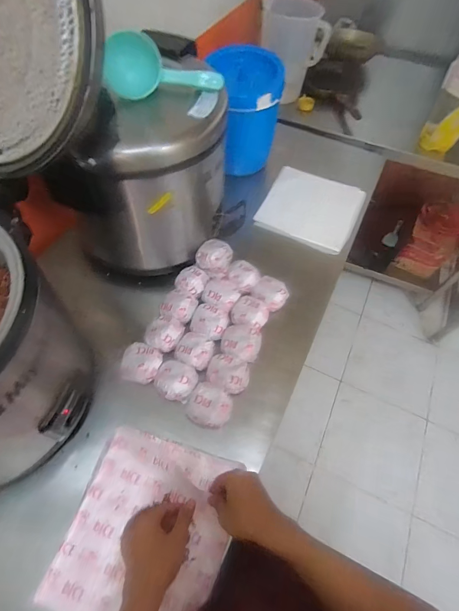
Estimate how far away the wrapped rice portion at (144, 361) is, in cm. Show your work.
Endpoints: (148, 345), (131, 382)
Real size ≈ 8.2 cm
Size in pixels = sqrt((148 - 131)^2 + (382 - 345)^2) = 41 px
Focal length ≈ 340 px
Depth = focal length * real size / size in pixels = 340 * 8.2 / 41 = 68.0 cm
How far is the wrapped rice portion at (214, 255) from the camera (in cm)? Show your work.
Endpoints: (195, 257), (232, 257)
Real size ≈ 8.7 cm
Size in pixels = 232 - 195 = 37 px
Depth = focal length * real size / size in pixels = 340 * 8.7 / 37 = 79.9 cm
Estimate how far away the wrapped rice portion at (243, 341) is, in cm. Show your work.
Endpoints: (222, 335), (260, 349)
Real size ≈ 8.3 cm
Size in pixels = sqrt((260 - 222)^2 + (349 - 335)^2) = 40 px
Depth = focal length * real size / size in pixels = 340 * 8.3 / 40 = 70.6 cm
